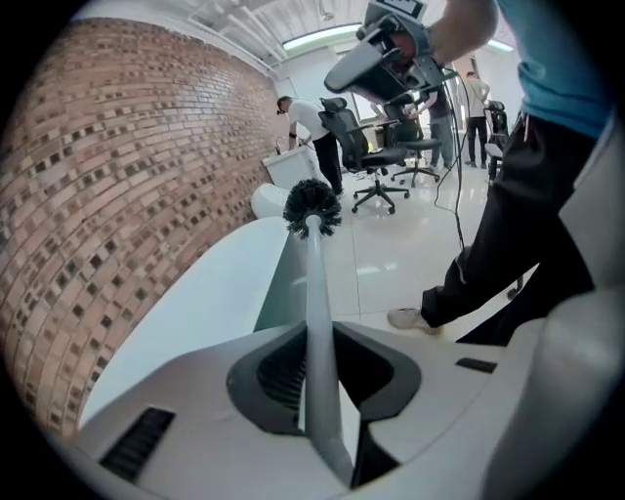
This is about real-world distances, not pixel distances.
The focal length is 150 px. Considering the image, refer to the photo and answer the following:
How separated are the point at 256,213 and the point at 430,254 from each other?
1314mm

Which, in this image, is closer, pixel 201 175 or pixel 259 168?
pixel 201 175

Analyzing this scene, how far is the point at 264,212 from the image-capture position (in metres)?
1.109

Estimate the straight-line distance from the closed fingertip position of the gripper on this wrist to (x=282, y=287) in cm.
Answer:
30.3

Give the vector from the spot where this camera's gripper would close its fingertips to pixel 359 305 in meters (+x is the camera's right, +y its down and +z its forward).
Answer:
(0.235, 0.290, 0.655)

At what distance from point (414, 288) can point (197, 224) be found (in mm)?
1316

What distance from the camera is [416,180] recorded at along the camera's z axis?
1676mm

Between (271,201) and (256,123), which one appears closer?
(271,201)

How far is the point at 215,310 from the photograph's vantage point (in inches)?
24.12

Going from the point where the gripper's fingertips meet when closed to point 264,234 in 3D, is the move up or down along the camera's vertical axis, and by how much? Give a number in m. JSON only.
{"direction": "up", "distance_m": 0.101}

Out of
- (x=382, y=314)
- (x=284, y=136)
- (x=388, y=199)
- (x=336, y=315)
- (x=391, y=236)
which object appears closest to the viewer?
(x=382, y=314)

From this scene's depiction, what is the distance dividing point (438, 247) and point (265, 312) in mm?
1098

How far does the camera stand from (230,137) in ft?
3.481

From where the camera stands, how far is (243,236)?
0.818 metres

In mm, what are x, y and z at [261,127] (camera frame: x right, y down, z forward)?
(-714, -1517, 1567)

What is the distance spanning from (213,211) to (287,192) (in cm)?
68.9

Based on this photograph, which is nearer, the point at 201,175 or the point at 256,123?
the point at 201,175

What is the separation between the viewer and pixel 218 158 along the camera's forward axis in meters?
0.932

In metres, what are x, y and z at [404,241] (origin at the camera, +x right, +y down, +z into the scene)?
(0.653, -0.013, 0.991)

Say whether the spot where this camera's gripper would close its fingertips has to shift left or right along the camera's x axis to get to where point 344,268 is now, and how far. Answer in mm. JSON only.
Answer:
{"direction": "right", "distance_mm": 190}

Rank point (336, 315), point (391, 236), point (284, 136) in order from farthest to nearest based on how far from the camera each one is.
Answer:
point (284, 136)
point (391, 236)
point (336, 315)

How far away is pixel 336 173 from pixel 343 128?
646mm

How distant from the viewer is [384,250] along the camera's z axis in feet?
3.298

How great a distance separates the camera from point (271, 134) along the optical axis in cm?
184.7

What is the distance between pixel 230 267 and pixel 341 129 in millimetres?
1496

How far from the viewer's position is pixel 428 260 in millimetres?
804

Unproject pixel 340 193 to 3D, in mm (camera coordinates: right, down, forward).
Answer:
(343, -701, 2008)
